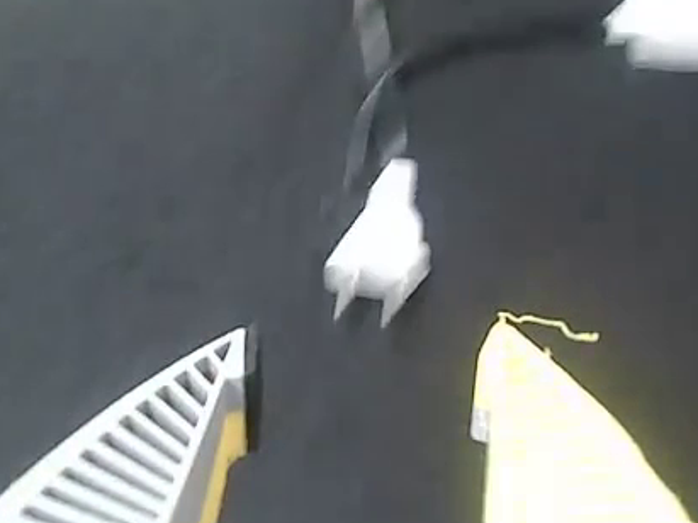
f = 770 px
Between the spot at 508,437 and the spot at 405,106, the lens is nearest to the spot at 508,437.
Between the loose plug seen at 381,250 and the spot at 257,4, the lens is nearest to the loose plug seen at 381,250.
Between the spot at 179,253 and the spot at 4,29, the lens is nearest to the spot at 179,253.
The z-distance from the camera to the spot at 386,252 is 21.2 centimeters.
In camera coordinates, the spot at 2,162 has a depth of 22.6 centimeters.
